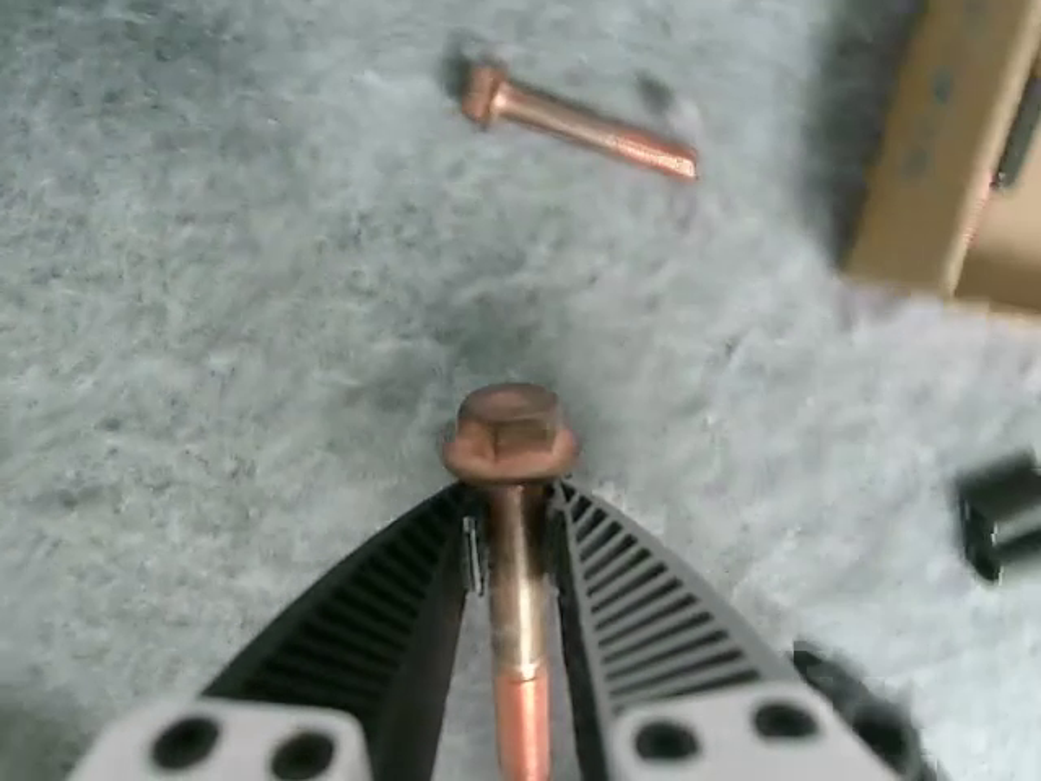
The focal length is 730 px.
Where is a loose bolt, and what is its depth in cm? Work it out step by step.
Position in the image: (574, 124)
Edge pixels: (458, 81), (695, 180)
Span in pixels = √((695 - 458)² + (180 - 81)²) = 257 px
Real span ≈ 7.8 cm
Distance = focal length × real span / span in pixels = 730 × 7.8 / 257 = 22.2 cm
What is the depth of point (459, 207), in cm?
22.7
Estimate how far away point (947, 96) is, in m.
0.215
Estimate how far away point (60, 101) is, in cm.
20.9
